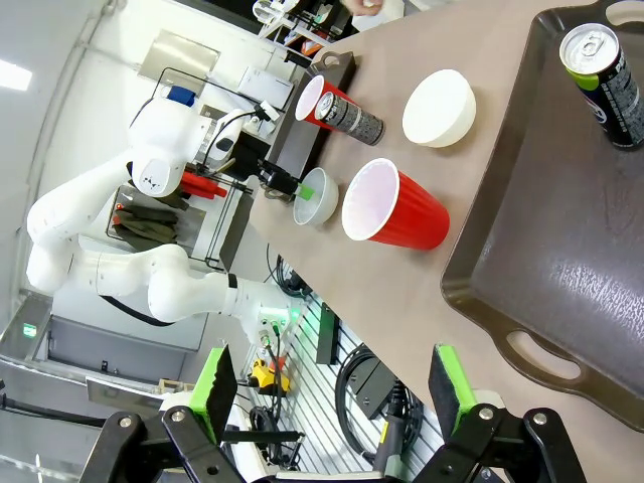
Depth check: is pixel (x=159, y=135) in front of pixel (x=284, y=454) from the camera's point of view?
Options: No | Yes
Yes

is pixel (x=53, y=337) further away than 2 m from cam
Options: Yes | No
Yes

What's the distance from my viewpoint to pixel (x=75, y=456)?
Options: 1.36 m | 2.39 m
2.39 m

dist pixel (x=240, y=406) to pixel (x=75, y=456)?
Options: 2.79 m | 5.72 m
2.79 m

